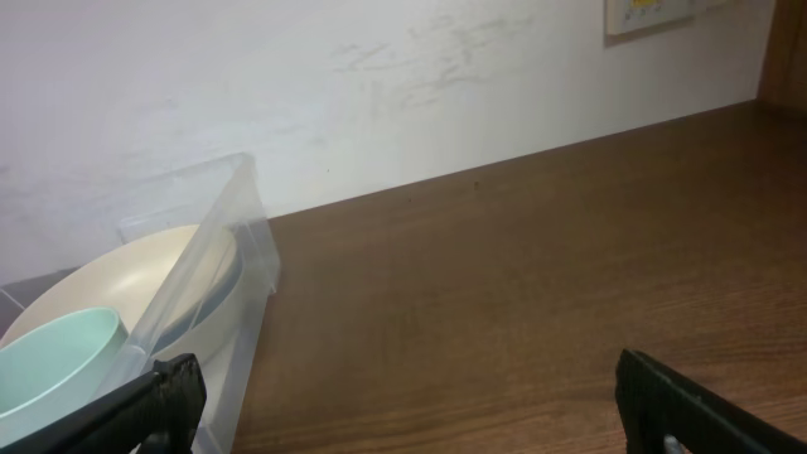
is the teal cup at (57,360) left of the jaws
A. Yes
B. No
A. Yes
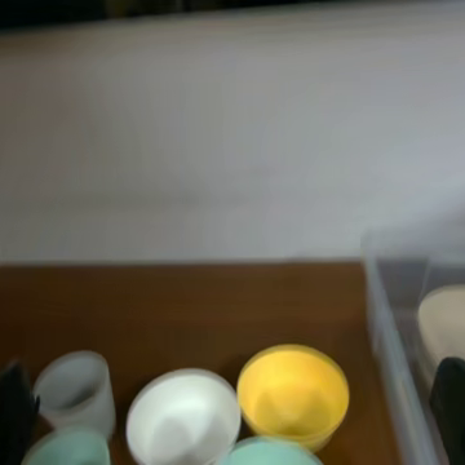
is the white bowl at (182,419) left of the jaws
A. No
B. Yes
B. Yes
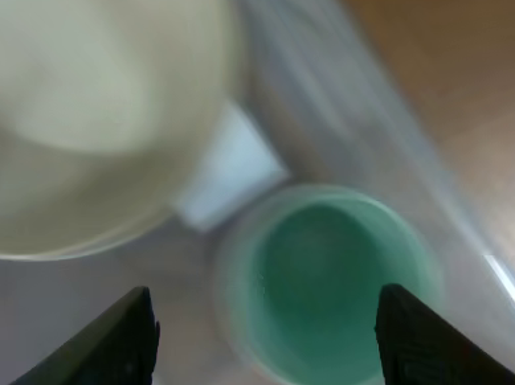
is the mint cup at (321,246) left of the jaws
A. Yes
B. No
B. No
